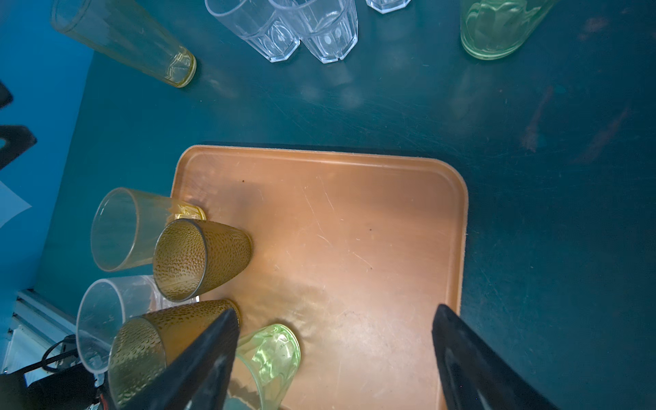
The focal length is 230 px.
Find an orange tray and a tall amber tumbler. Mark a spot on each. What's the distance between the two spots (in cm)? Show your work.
Orange tray: at (354, 222), depth ≈ 24.9 cm
Tall amber tumbler: at (194, 274), depth ≈ 26.2 cm
Gap in the image plane ≈ 18.8 cm
Depth gap = 26.2 − 24.9 = 1.3 cm
Distance = √(gap in the image plane² + depth gap²) = √(18.8² + 1.3²) = 18.8 cm
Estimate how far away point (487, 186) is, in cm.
21.5
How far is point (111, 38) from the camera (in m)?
0.284
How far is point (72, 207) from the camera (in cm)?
45.2
